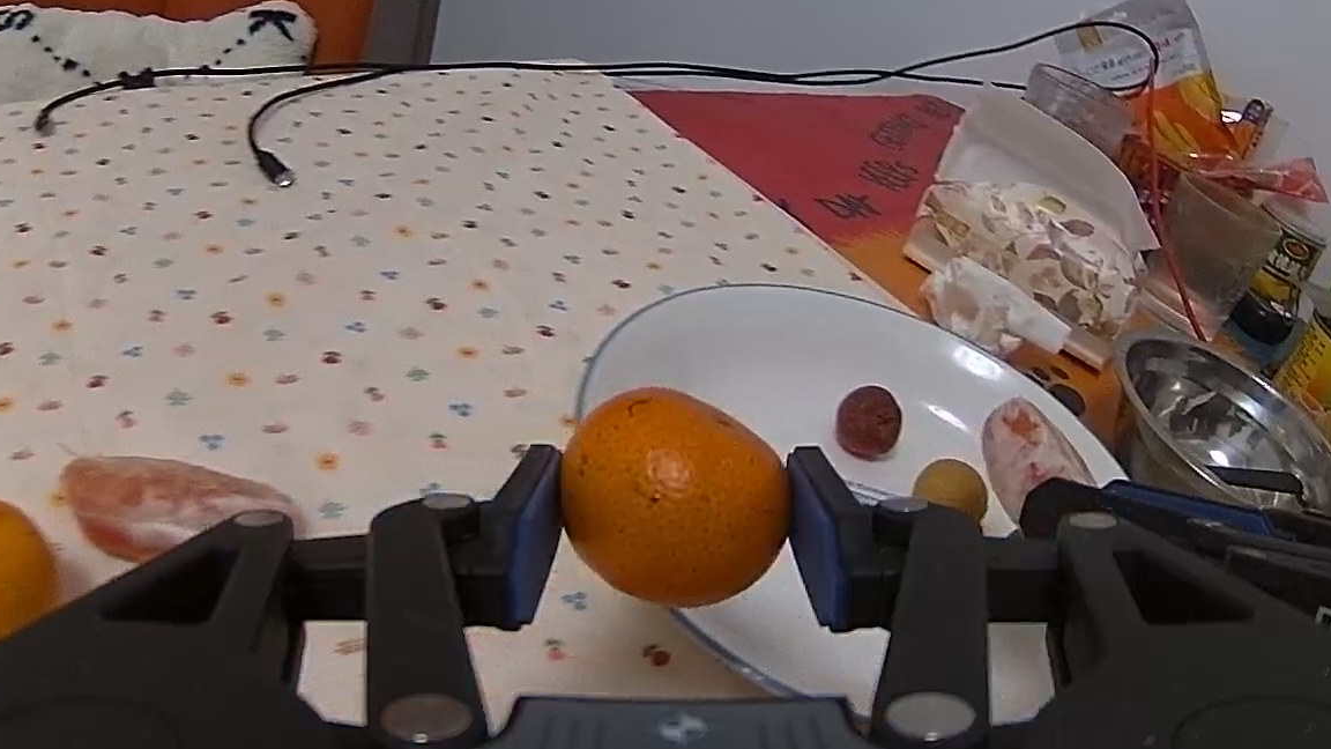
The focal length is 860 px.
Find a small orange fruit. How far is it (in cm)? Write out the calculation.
Location: (671, 494)
Edge pixels: (569, 442), (773, 559)
Span in pixels = sqrt((773 - 569)^2 + (559 - 442)^2) = 235 px
True span: about 3.9 cm
Distance from the camera = focal length * true span / span in pixels = 860 * 3.9 / 235 = 14.3 cm
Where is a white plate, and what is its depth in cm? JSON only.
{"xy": [774, 354], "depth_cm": 33.0}
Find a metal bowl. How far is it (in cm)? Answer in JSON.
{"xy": [1204, 416], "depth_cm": 37.5}
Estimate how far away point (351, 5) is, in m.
0.746
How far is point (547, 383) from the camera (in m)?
0.315
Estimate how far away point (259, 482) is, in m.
0.222
